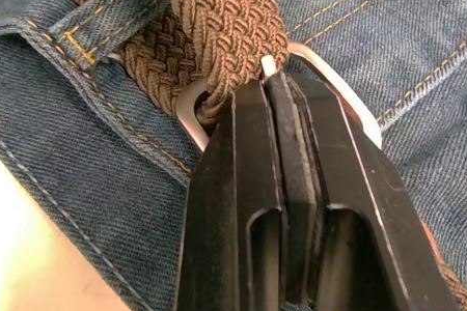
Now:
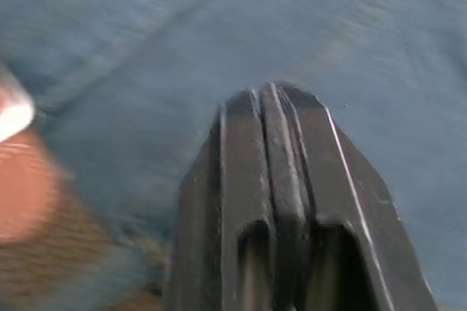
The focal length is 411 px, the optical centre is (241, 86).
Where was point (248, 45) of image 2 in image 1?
out of view
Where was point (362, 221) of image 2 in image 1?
on the gripper
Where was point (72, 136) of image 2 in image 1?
hidden
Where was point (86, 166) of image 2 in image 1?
hidden
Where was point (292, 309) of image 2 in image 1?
on the gripper
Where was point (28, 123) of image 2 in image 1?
hidden
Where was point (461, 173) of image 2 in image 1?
out of view
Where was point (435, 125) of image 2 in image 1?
out of view
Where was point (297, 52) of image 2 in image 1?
out of view
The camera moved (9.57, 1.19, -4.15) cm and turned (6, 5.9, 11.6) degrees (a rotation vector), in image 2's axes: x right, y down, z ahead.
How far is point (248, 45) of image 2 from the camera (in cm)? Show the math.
In image 1: out of view, so can't triangulate
Estimated depth ~ 17.8 cm
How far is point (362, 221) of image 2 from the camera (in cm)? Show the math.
In image 1: it moves with the camera, so can't triangulate
Estimated depth ~ 6.0 cm
